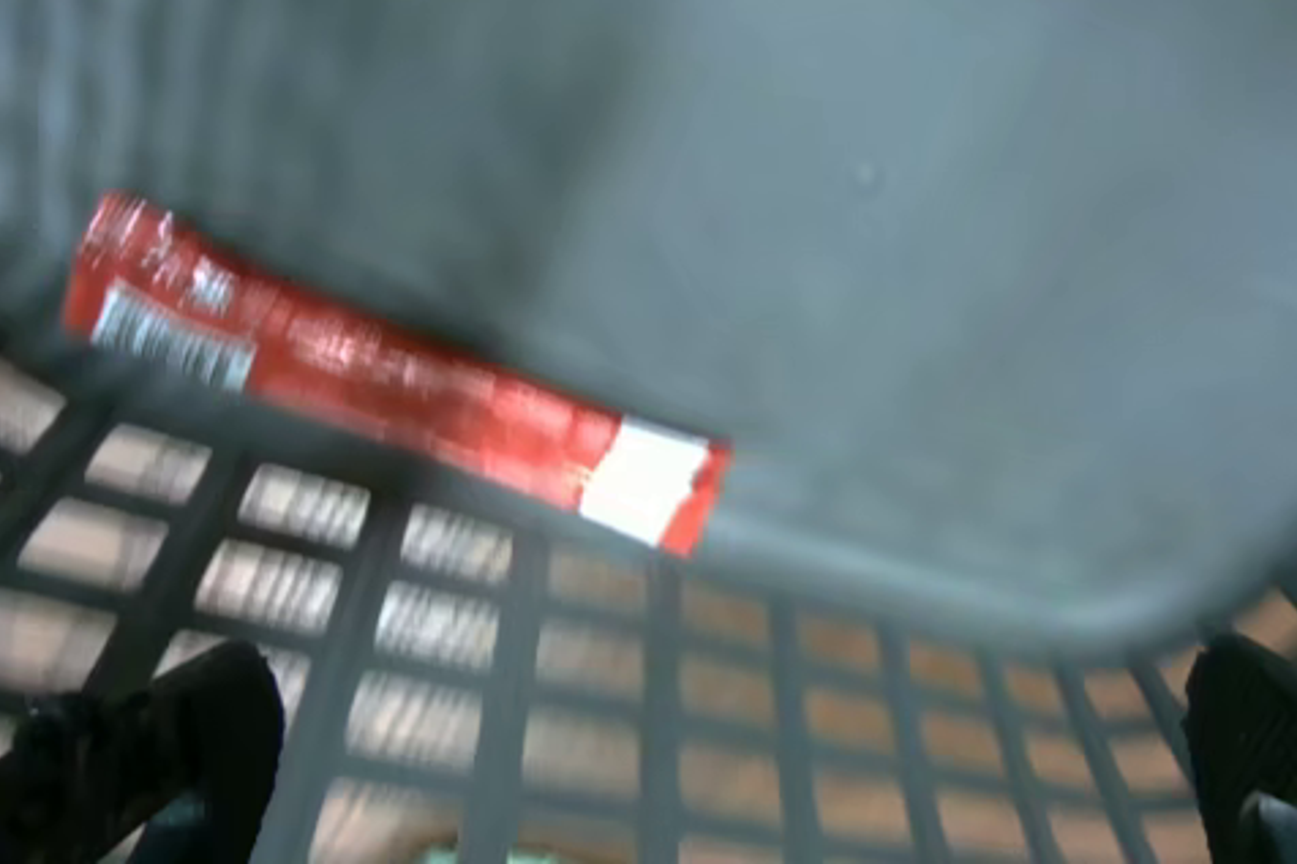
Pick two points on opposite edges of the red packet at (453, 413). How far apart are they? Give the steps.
Actual size ≈ 15.9 cm
Opposite edges: (76, 253), (703, 520)
Apparent size = √((703 − 76)² + (520 − 253)²) = 681 px
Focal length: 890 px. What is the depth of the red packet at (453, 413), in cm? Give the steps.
Distance from the camera = focal length × actual size / apparent size = 890 × 15.9 / 681 = 20.8 cm
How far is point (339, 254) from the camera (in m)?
0.20
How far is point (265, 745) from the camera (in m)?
0.09
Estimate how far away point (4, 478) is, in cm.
18.4
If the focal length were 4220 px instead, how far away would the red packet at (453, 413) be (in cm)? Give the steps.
Distance from the camera = focal length × actual size / apparent size = 4220 × 15.9 / 681 = 98.5 cm
